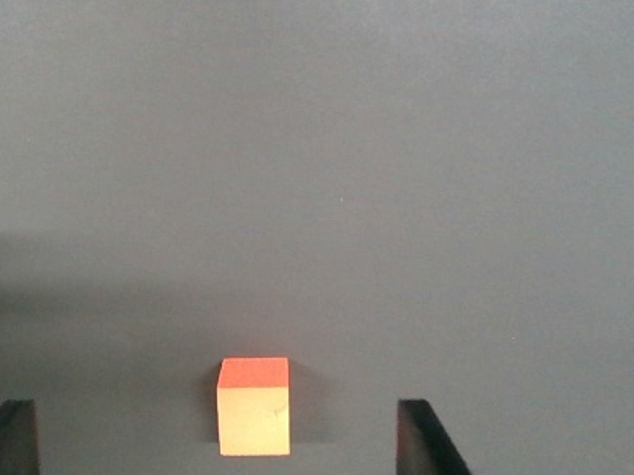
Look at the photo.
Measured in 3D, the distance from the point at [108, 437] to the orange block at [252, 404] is 16.7 cm.
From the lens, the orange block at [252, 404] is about 52.5 cm away.
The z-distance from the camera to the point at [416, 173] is 54.4 cm.
